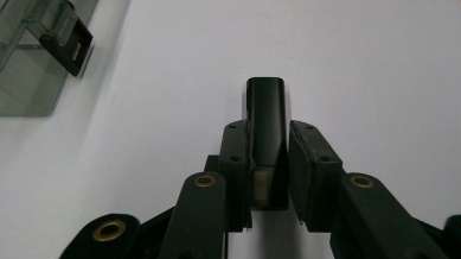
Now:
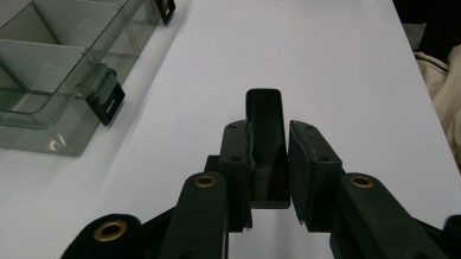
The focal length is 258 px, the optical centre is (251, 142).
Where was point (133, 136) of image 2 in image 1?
[111, 85]
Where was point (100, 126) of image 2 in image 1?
[68, 78]
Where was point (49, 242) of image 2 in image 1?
[31, 216]
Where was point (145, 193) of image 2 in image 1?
[135, 148]
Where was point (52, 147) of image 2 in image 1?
[12, 107]
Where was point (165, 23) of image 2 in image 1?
out of view
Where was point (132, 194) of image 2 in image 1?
[120, 151]
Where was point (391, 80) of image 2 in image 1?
out of view
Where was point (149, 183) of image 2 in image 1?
[139, 137]
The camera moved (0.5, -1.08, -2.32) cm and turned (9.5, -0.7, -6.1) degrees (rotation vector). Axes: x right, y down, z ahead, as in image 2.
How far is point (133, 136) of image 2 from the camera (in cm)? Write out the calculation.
In image 1: (111, 85)
Lens distortion: small
With the camera's turn undone = (111, 85) rotated by (-9.5, 0.7, 6.1) degrees = (123, 115)
Parallax in y = 115 − 136 = -21 px
Pixels from centre = 115 − 142 = -27 px
Depth = (focal length × move down − pixels from centre × move ahead) ÷ parallax = (258 × (-1.08) − (-27) × (-2.32)) ÷ (-21) = (-278.64 − 62.64) ÷ (-21) = -341.28 ÷ (-21) = 16.3 cm
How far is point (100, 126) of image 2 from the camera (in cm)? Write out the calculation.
In image 1: (68, 78)
Lens distortion: small
With the camera's turn undone = (68, 78) rotated by (-9.5, 0.7, 6.1) degrees = (84, 104)
Parallax in y = 104 − 126 = -22 px
Pixels from centre = 104 − 142 = -38 px
Depth = (focal length × move down − pixels from centre × move ahead) ÷ parallax = (258 × (-1.08) − (-38) × (-2.32)) ÷ (-22) = (-278.64 − 88.16) ÷ (-22) = -366.8 ÷ (-22) = 16.7 cm
